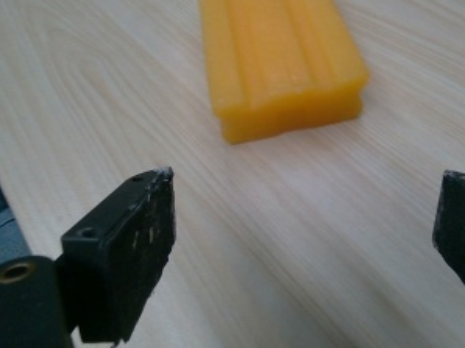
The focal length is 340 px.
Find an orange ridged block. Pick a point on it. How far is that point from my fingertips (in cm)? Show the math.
Where the fingertips would meet: pixel (297, 180), depth ≈ 11.2 cm
Orange ridged block: pixel (289, 71), depth ≈ 15.4 cm
Ahead = object depth − fingertip depth = 15.4 − 11.2 = 4.2 cm
Right of the fingertips ≈ 0.0 cm
Down from the fingertips ≈ -4.7 cm
Total distance = √(ahead² + right² + down²) = √(4.2² + 0.0² + (-4.7)²) = 6.3 cm
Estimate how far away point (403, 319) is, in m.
0.12
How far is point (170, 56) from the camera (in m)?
0.21
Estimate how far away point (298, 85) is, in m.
0.15
